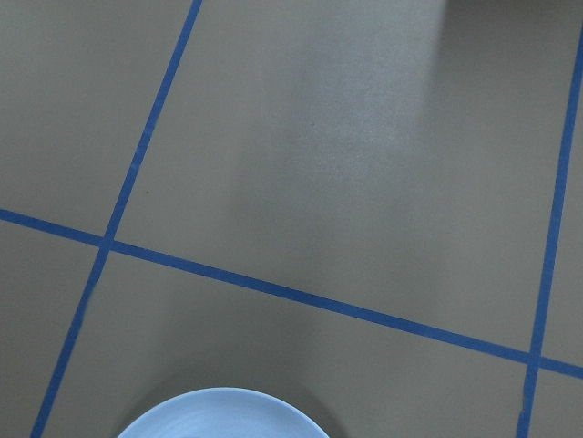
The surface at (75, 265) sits 38.7 centimeters from the camera.
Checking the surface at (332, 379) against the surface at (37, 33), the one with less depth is the surface at (332, 379).
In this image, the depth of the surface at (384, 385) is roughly 36.9 centimeters.
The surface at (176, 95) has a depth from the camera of 42.1 centimeters.
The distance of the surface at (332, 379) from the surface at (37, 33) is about 45.2 centimeters.
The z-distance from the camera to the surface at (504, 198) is 40.3 centimeters.
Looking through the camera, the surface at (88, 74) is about 42.5 centimeters away.
